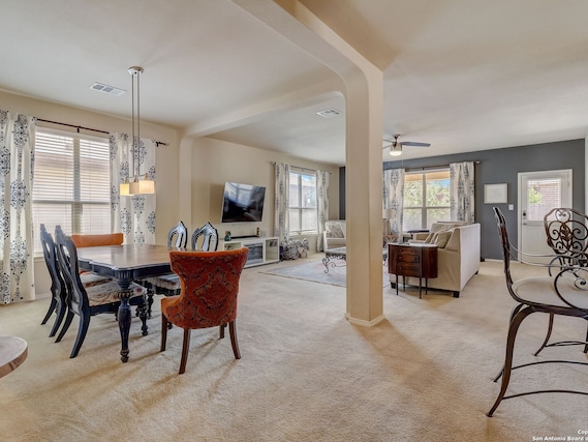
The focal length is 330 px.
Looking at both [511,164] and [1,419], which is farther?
[511,164]

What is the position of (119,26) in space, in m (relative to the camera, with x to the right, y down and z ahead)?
(-1.37, -1.53, 2.55)

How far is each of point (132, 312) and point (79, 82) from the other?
2.61 metres

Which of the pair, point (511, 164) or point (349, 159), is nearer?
point (349, 159)

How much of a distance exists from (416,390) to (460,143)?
6061 mm

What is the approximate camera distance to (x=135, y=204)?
197 inches

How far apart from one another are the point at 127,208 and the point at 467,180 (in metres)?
7.07

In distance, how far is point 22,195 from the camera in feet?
12.9

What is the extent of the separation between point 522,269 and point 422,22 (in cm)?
556

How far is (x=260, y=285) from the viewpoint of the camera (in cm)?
498

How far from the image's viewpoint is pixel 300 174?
8463mm

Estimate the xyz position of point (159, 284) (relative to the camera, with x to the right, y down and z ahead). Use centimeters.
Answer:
(-131, 61, 315)

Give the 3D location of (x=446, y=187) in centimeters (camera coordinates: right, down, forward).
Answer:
(374, -81, 802)

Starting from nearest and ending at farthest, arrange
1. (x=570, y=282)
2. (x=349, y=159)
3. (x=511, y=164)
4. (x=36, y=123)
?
(x=570, y=282) → (x=349, y=159) → (x=36, y=123) → (x=511, y=164)

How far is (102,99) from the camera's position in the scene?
4157 mm

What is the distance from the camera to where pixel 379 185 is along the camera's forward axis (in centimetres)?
327

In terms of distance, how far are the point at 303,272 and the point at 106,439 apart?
4498mm

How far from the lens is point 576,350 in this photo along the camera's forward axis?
2.53m

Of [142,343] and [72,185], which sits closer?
[142,343]

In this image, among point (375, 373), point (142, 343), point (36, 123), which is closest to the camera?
point (375, 373)

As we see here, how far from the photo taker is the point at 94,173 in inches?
185

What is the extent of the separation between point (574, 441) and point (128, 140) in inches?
220

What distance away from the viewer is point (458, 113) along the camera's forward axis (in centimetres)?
479
